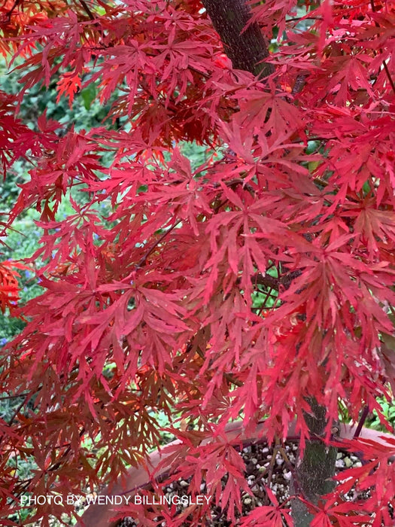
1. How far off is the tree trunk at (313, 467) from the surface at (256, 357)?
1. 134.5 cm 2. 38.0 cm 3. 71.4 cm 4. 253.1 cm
2. 38.0 cm
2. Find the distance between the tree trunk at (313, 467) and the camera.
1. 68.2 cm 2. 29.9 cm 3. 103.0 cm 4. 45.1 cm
3. 103.0 cm
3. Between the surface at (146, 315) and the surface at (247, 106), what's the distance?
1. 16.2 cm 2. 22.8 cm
2. 22.8 cm
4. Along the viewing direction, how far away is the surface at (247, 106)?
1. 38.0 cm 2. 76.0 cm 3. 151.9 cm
2. 76.0 cm
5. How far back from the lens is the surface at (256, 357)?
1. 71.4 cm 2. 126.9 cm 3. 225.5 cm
1. 71.4 cm
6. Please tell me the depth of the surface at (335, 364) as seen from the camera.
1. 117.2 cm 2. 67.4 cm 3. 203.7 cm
2. 67.4 cm
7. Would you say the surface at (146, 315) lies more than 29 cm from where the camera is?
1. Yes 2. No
1. Yes
